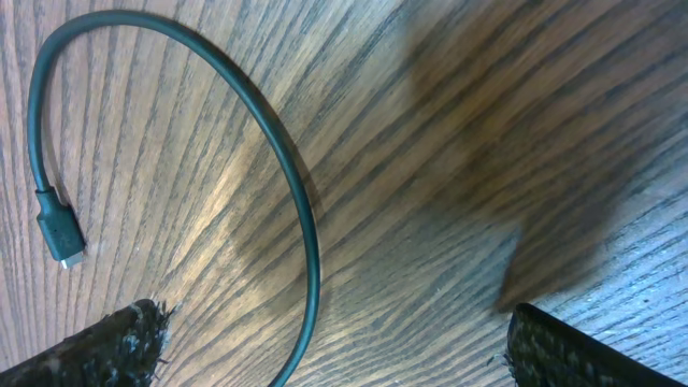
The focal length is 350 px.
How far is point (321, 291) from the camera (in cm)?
12.5
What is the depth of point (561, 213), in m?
0.085
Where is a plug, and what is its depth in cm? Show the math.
Location: (59, 232)
Opposite edges: (45, 191), (72, 256)
Size in pixels = √((72 - 45)² + (256 - 191)²) = 70 px
Actual size ≈ 3.3 cm
Depth = focal length · actual size / size in pixels = 350 · 3.3 / 70 = 16.5 cm
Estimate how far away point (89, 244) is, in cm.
16.4
